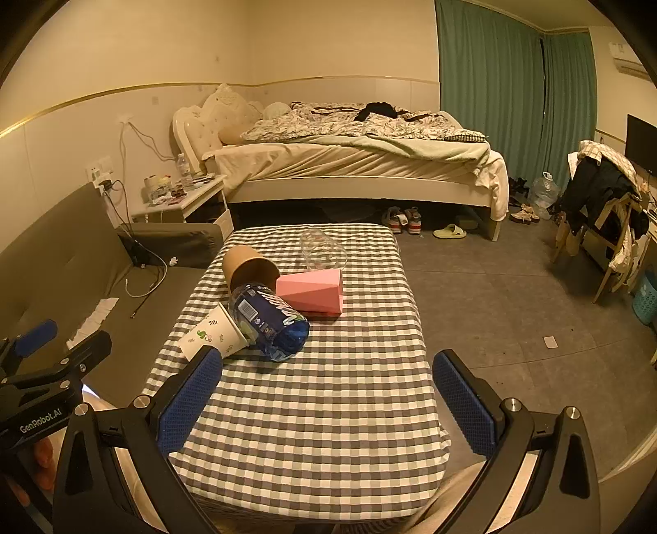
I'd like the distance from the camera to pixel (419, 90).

2.068 meters

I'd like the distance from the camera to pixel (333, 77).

2.094 meters

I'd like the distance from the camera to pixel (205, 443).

0.222 meters

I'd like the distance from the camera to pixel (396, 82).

2.048 meters

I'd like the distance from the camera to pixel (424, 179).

1.313 meters

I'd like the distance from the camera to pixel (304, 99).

2.276 meters

